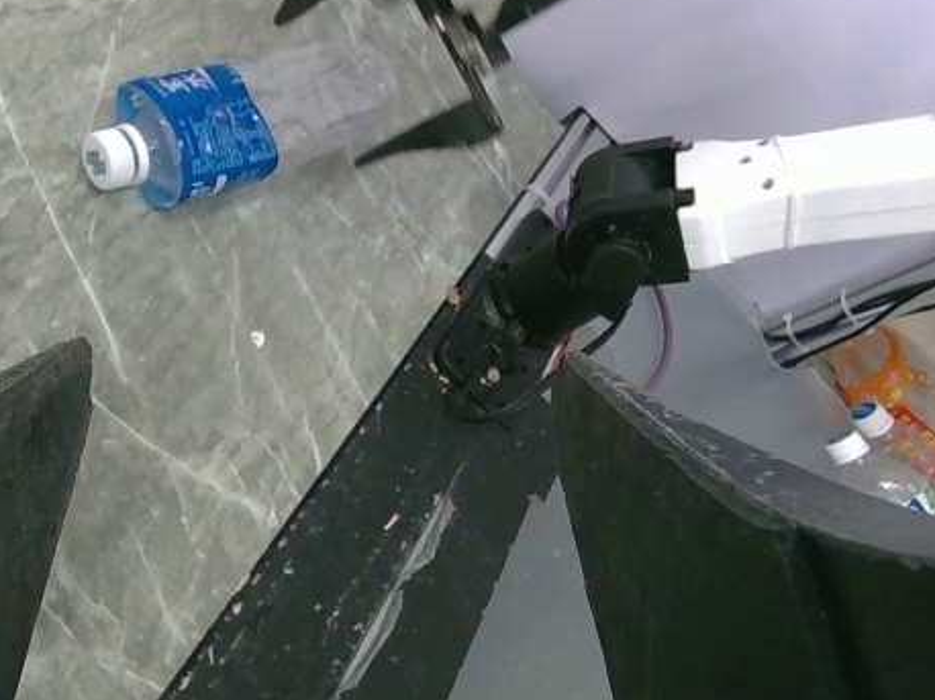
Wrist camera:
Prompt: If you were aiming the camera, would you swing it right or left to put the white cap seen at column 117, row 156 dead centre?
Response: left

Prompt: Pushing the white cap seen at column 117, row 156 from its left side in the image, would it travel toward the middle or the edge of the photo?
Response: the middle

